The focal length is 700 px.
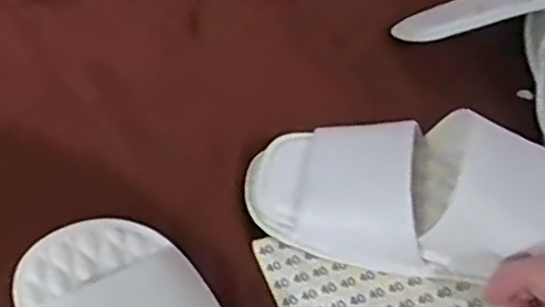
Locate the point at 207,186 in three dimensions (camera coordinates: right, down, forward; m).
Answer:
(-0.050, 0.025, 0.532)

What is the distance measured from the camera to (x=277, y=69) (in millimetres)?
625

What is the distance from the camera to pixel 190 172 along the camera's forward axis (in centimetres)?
54.5

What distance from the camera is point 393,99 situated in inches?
24.19

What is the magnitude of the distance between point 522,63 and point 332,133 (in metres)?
0.20

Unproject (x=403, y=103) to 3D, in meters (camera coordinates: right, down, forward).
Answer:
(0.113, -0.043, 0.611)

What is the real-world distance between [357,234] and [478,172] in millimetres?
90

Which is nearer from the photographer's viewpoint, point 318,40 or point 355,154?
point 355,154

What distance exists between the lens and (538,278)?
41.0 cm

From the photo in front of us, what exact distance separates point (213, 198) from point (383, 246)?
0.432 ft

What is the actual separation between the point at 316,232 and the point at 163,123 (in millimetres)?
181

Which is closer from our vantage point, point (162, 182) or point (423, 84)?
point (162, 182)

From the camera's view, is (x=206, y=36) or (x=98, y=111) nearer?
(x=98, y=111)

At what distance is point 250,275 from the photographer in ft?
1.55

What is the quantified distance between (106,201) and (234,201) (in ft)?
0.32

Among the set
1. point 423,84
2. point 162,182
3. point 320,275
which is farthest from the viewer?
point 423,84

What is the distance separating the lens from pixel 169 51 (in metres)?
0.64

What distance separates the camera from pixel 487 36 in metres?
0.60

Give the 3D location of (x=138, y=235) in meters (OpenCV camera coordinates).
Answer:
(-0.092, 0.056, 0.474)

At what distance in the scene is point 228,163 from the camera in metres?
0.55

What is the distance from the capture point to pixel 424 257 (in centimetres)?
46.2

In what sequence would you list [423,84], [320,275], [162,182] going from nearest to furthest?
[320,275] < [162,182] < [423,84]

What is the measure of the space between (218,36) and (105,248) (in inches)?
10.12
